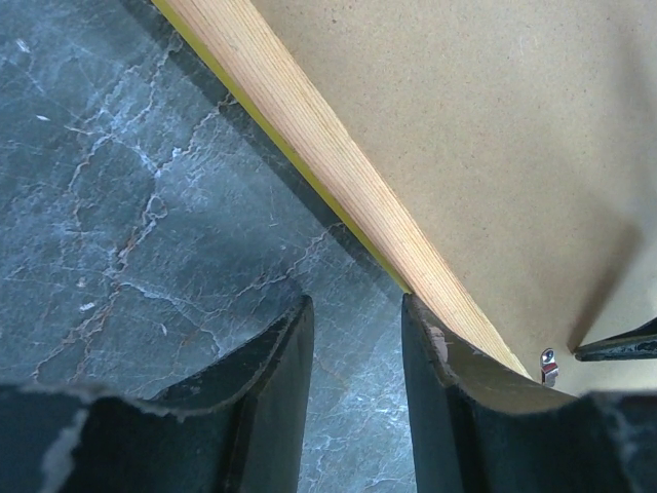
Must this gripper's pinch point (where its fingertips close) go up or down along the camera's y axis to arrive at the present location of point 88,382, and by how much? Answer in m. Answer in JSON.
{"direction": "down", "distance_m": 0.021}

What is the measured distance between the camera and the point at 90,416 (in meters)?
0.034

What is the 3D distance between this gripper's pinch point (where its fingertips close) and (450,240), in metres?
0.040

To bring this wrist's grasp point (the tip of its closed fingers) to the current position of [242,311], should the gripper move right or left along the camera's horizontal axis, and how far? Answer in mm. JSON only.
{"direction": "left", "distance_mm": 37}

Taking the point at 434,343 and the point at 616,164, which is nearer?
the point at 434,343

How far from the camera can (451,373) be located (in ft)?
0.264

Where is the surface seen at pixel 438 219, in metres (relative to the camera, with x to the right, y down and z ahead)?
(0.038, -0.009, 0.150)

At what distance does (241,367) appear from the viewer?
87mm

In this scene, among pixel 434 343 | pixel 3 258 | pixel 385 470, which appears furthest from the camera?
pixel 385 470

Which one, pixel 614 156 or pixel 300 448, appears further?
pixel 614 156

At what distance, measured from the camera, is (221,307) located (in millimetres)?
143

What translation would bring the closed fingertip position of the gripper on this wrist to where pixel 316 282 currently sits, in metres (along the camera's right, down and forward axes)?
(-0.013, -0.007, 0.003)

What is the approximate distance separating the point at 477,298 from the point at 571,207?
0.053 meters

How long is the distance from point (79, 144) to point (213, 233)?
4.0cm

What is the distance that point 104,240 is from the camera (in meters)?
0.125

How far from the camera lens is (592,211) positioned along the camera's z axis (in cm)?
17.5

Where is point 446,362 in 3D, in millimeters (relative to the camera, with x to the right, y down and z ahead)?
(23, 23, 86)

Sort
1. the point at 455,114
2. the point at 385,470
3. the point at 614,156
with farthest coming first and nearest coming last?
the point at 385,470
the point at 614,156
the point at 455,114

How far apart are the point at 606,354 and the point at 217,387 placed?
173 mm

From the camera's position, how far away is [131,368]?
0.140 meters

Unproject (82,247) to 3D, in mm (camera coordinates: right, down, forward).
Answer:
(-66, 0, 124)

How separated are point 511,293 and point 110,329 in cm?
14.2

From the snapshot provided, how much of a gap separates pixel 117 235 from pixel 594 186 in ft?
0.567

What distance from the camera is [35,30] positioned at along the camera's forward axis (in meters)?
0.106

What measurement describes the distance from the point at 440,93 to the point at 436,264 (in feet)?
0.180

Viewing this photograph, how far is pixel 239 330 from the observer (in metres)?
0.147

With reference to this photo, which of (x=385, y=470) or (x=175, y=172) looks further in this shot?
(x=385, y=470)
